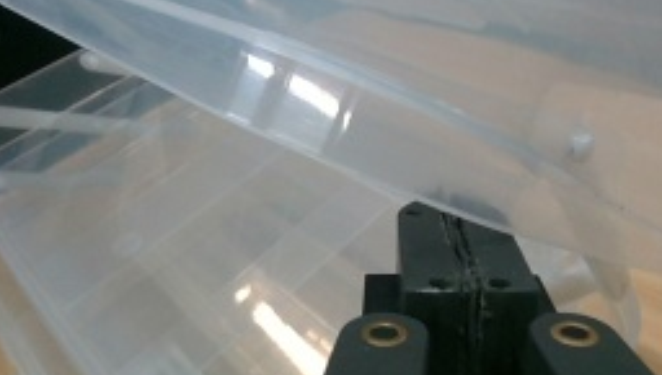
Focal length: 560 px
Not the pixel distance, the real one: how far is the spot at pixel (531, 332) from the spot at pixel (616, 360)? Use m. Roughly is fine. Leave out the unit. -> 0.01
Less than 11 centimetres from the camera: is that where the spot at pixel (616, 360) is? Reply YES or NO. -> YES
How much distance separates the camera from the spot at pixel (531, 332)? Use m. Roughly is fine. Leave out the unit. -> 0.07
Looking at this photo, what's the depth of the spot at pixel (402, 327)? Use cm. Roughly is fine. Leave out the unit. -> 7
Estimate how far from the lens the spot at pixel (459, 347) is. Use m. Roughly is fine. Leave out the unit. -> 0.08
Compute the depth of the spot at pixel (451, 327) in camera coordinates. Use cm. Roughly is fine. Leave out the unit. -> 8
